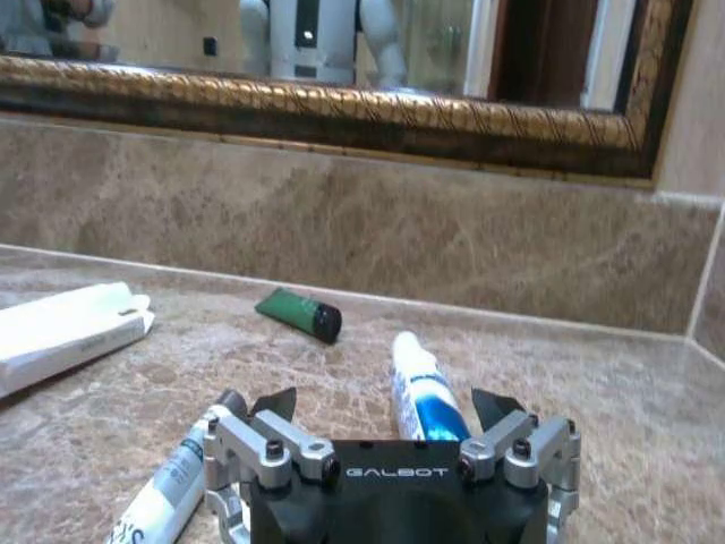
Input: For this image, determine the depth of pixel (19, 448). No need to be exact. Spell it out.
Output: Twenty-two centimetres.
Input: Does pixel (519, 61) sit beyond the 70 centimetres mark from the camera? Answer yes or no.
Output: Yes.
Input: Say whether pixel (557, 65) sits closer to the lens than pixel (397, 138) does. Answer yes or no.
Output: No.
